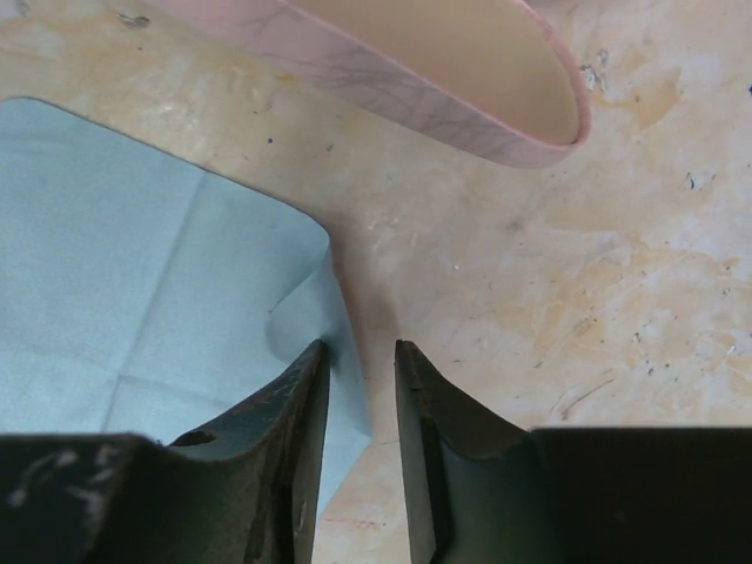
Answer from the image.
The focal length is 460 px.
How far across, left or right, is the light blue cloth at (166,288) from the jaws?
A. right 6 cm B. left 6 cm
B. left 6 cm

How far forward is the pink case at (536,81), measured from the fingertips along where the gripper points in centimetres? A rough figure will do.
3 cm.

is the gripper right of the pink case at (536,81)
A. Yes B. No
B. No

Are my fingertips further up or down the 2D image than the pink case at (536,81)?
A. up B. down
B. down

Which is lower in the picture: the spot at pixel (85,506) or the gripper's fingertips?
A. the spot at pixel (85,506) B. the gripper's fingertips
A. the spot at pixel (85,506)

